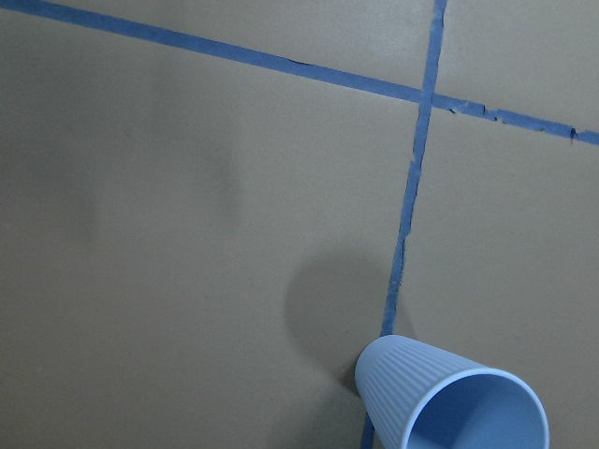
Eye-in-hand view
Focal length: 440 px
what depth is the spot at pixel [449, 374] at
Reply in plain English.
Maybe 22.1 centimeters.
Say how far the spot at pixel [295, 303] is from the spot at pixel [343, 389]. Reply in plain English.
approx 7.4 centimeters
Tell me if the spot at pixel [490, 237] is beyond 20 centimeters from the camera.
Yep
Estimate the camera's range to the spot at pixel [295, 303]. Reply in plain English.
30.9 centimeters.
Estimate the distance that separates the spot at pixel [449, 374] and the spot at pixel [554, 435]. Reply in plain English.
21.1 centimeters or so.
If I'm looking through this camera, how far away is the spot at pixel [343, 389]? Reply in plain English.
The depth is 31.9 centimeters.
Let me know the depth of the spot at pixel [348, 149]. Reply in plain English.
About 31.2 centimeters.
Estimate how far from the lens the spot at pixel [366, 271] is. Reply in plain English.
Close to 31.8 centimeters.
